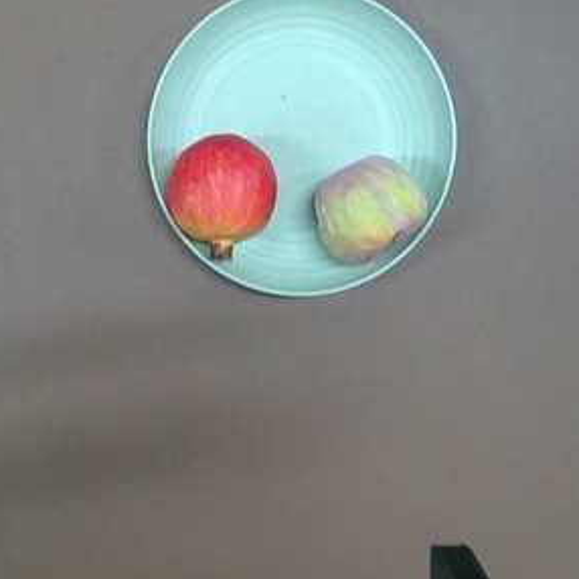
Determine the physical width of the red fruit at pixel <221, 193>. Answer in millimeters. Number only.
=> 75
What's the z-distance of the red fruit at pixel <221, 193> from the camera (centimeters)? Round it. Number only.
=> 52
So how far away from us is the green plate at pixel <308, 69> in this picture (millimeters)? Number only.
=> 584
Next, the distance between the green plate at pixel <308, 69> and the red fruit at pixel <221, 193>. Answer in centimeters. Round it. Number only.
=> 13
